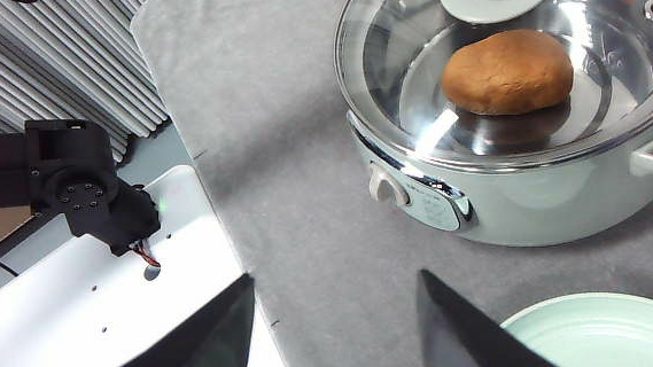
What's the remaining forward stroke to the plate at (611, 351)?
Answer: Approximately 6.7 inches.
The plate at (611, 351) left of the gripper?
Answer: No.
